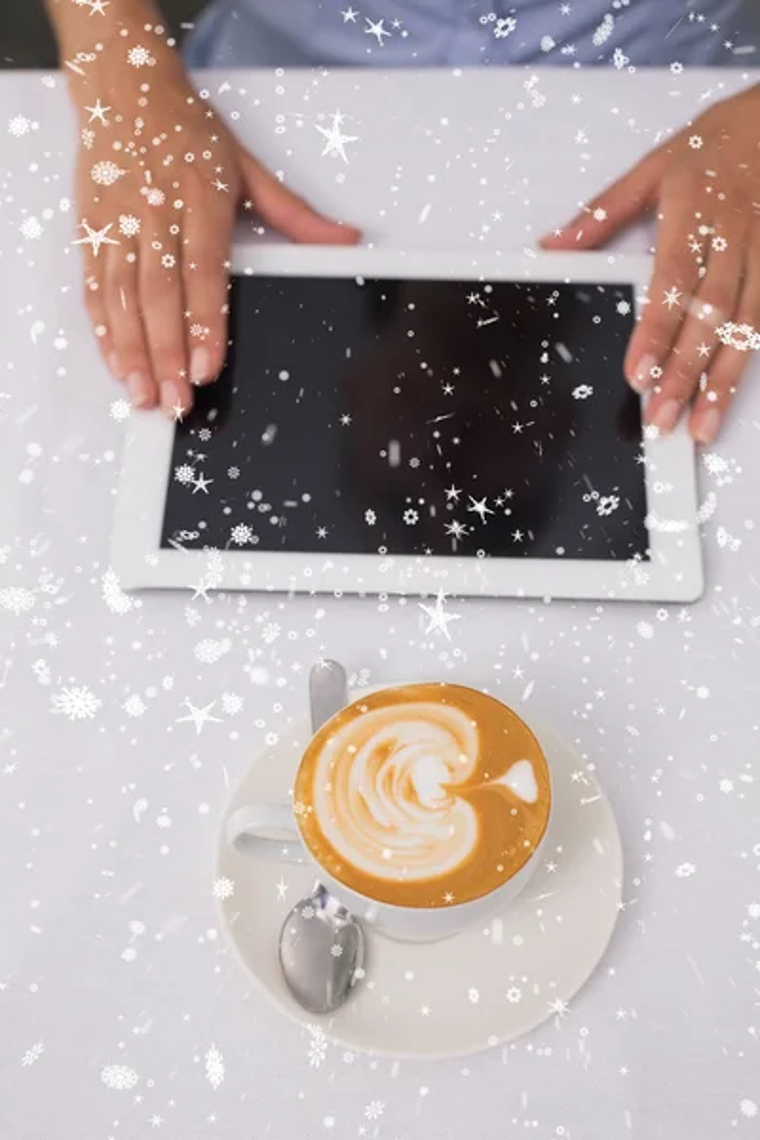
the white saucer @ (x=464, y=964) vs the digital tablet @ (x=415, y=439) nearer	the white saucer
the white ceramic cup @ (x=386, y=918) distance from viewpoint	0.53 m
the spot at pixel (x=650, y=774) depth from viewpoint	0.61 m
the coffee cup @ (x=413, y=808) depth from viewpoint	0.54 m
